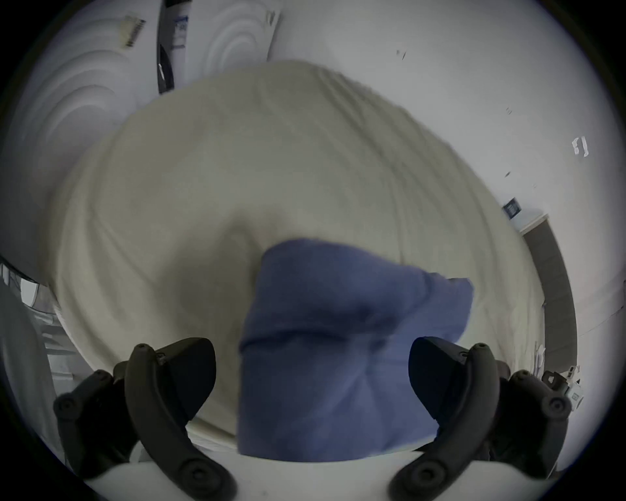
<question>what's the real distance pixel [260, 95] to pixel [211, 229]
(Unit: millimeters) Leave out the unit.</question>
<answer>299</answer>
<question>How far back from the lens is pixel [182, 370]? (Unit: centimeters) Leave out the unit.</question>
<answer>5.1</answer>
